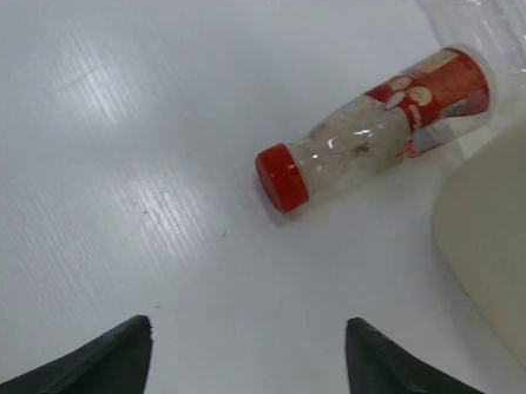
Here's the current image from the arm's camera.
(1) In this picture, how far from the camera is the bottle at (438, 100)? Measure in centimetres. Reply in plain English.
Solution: From the look of it, the bottle at (438, 100) is 26.6 cm from the camera.
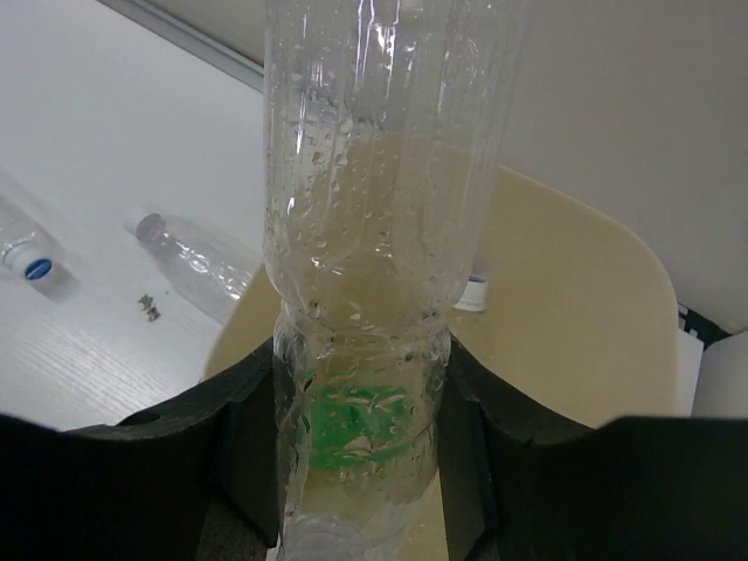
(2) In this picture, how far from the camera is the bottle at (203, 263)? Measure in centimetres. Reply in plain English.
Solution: From the look of it, the bottle at (203, 263) is 48.6 cm from the camera.
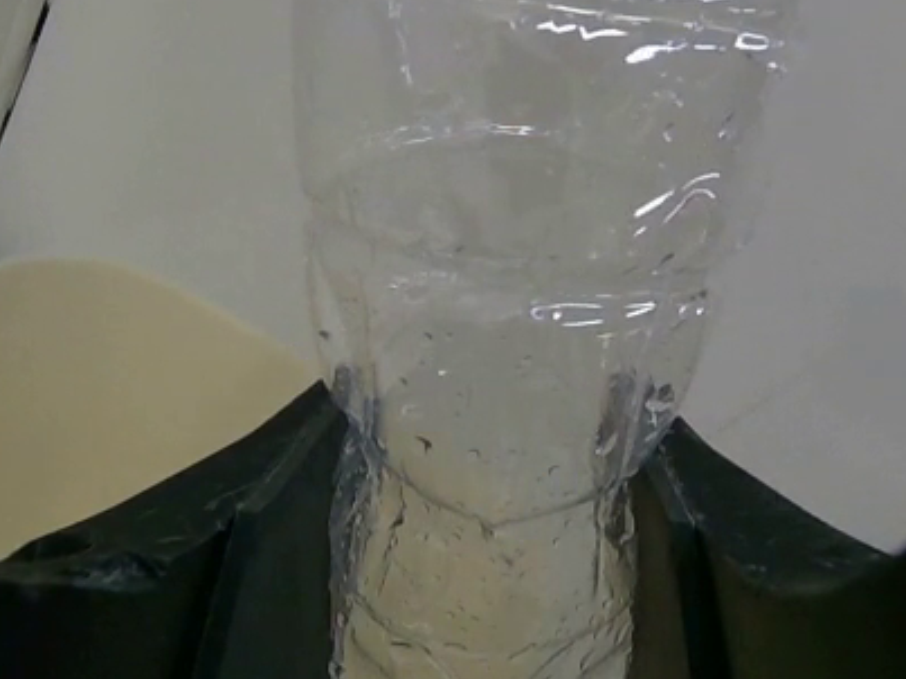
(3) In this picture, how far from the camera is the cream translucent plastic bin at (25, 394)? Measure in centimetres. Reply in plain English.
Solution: From the look of it, the cream translucent plastic bin is 30.0 cm from the camera.
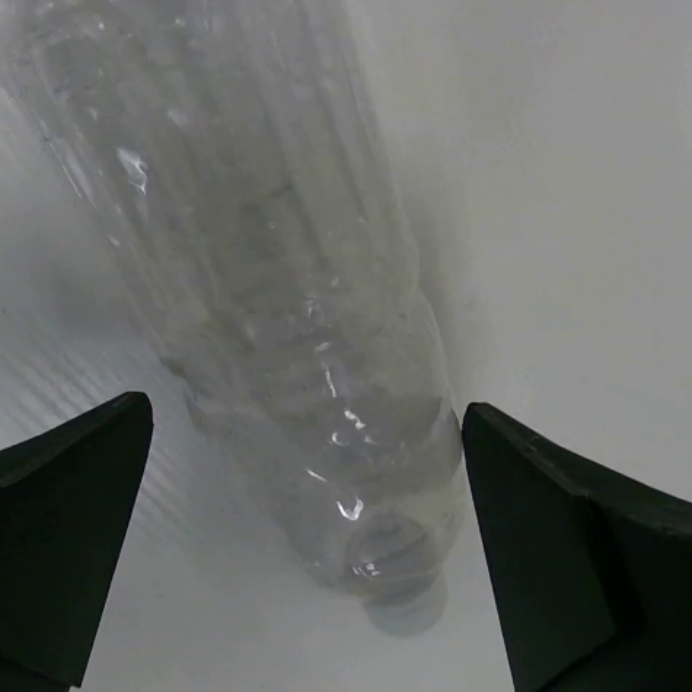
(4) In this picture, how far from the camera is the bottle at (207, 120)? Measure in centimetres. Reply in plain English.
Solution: From the look of it, the bottle is 14.1 cm from the camera.
